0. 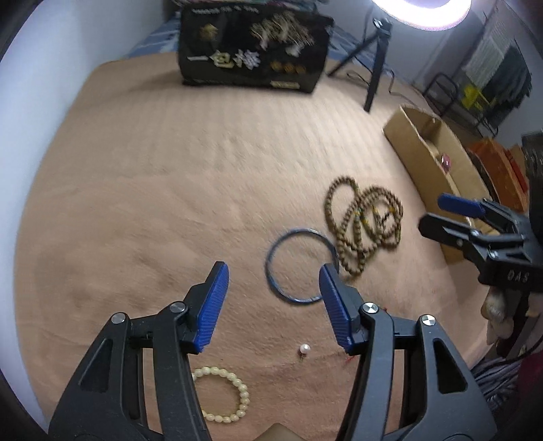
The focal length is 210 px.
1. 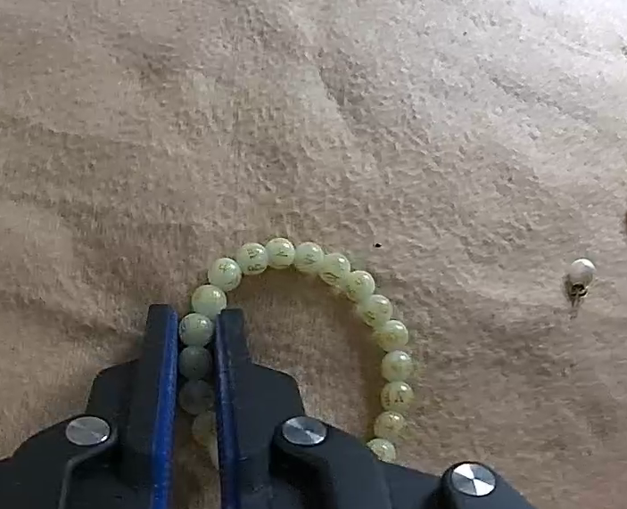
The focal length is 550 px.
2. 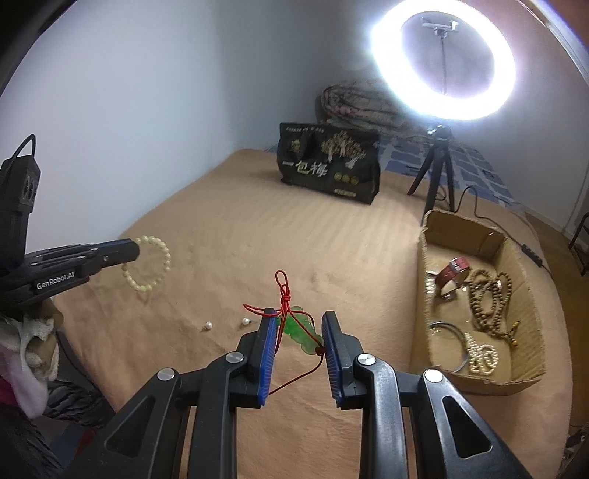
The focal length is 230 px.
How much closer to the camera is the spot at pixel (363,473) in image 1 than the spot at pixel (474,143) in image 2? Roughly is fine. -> 97 cm
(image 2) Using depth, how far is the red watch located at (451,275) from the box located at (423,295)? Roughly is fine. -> 6 cm
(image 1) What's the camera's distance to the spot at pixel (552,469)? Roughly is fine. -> 13 cm
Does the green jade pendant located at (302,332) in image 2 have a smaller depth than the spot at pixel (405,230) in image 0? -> yes
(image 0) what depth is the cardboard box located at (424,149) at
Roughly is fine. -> 22 cm
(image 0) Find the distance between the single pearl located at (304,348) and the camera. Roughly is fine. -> 15 cm
